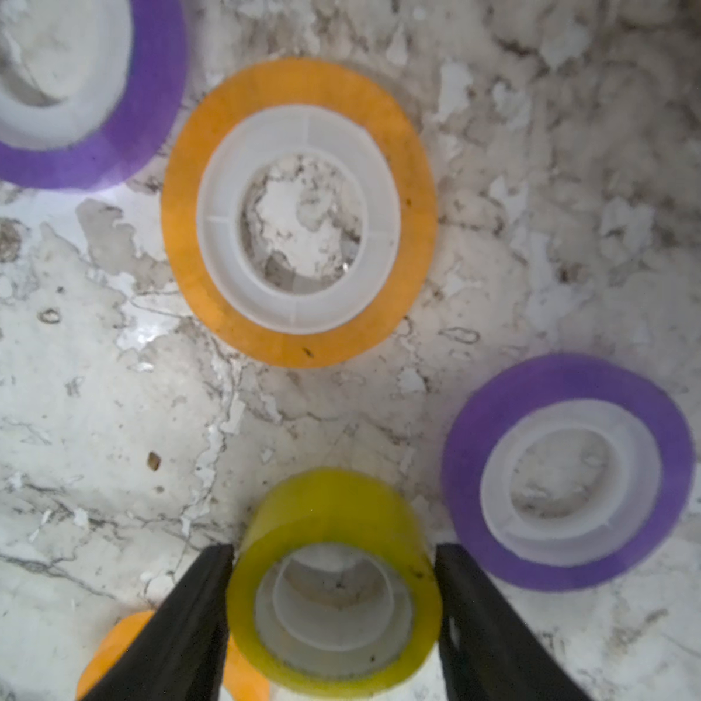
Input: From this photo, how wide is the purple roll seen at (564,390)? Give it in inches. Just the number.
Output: 2.1
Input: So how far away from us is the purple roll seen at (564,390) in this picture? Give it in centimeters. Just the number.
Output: 8.4
